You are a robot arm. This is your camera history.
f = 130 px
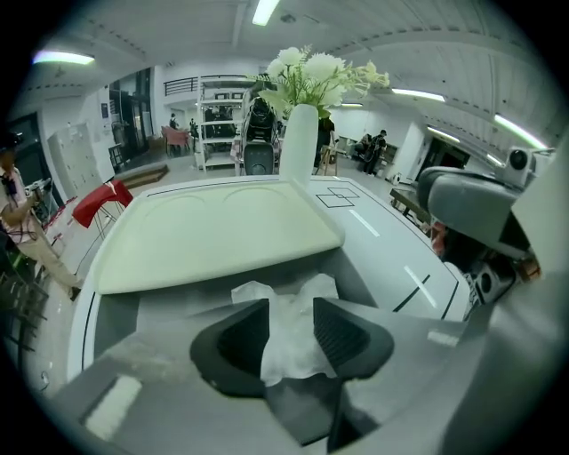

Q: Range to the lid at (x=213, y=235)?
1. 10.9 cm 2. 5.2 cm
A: 1.
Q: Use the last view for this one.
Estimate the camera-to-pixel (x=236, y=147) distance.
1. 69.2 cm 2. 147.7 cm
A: 2.
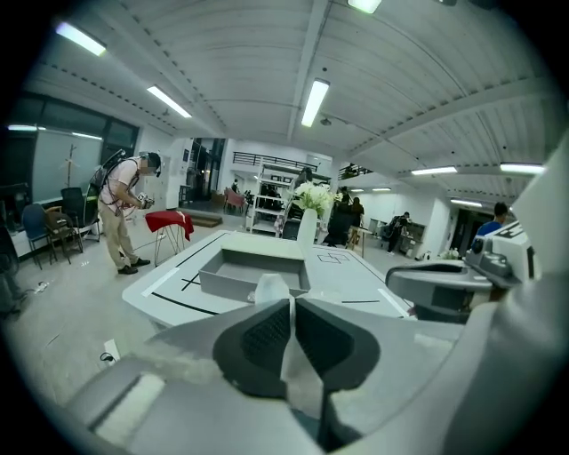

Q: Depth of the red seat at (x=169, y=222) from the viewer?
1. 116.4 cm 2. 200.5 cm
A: 1.
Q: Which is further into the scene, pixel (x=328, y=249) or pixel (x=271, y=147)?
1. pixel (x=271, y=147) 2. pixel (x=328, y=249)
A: 1.
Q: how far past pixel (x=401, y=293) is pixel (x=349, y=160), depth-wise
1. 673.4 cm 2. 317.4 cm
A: 2.
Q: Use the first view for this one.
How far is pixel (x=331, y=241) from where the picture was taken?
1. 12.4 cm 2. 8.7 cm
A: 1.
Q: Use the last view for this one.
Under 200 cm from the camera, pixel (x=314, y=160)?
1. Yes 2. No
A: 2.
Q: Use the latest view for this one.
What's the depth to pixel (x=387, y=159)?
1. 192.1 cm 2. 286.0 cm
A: 2.
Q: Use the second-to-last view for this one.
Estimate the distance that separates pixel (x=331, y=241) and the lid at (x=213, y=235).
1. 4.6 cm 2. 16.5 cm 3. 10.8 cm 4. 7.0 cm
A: 3.
